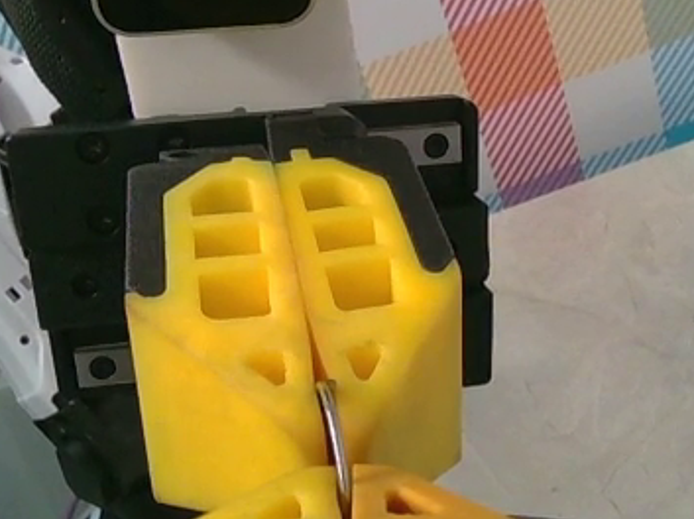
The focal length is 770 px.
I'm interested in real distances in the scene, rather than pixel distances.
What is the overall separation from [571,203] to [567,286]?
0.12m

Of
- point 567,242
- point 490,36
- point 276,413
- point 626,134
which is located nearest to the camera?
point 276,413

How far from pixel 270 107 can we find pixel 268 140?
2.7 centimetres

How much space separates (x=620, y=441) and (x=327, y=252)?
16.04 inches

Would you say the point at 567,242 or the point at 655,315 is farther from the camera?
the point at 567,242

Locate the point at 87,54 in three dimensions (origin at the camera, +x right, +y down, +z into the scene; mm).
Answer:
(-74, -58, 215)

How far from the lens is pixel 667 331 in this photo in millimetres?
532

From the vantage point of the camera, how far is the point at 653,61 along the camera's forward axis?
0.73 meters

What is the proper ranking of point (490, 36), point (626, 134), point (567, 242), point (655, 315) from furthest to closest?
point (626, 134)
point (490, 36)
point (567, 242)
point (655, 315)

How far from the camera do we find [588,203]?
0.69 metres

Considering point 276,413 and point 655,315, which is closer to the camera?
point 276,413

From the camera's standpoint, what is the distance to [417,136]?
0.17m

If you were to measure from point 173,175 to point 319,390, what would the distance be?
5.5cm

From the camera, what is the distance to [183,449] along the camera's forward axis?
0.11 m

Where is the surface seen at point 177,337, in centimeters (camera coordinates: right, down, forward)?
(-2.3, 1.0, 10.5)

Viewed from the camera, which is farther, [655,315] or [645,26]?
[645,26]

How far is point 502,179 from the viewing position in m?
0.78

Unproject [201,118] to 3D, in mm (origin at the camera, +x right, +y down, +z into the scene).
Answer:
(-29, -29, 155)

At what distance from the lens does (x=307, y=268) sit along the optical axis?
0.385 feet

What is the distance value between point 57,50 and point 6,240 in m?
0.23

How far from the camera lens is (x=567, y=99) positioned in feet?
2.44

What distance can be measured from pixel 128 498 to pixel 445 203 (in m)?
0.35

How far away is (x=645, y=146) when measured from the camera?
778 millimetres
